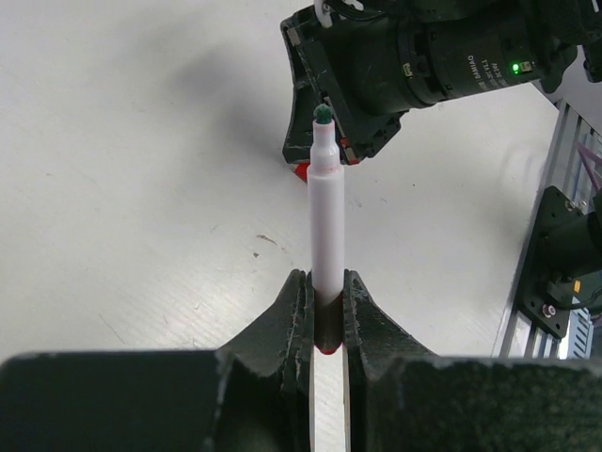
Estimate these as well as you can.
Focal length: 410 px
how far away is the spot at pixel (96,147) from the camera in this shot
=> 11.5 inches.
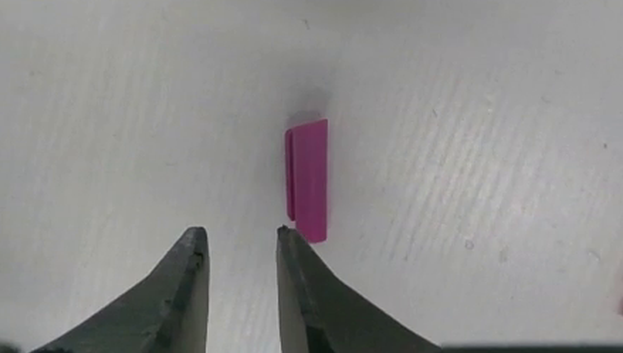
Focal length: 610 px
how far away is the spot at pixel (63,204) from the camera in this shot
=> 8.7 inches.
